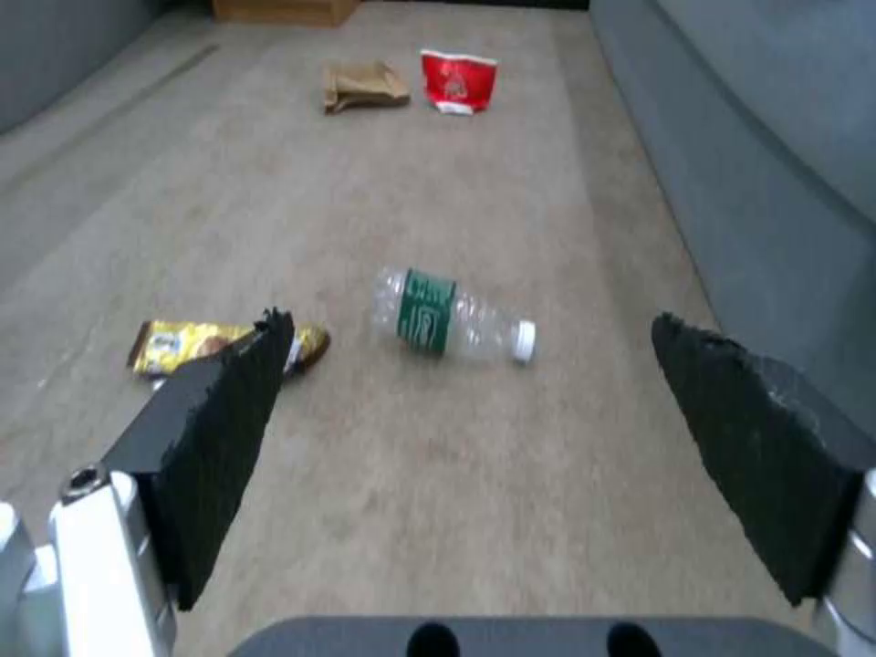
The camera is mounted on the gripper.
Measured along its longest side, the paper bag is about 0.17 metres.
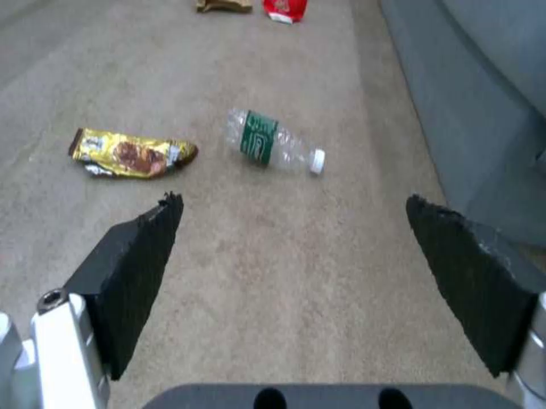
Measured along its longest side, the gold-and-red wrapper is about 0.19 metres.
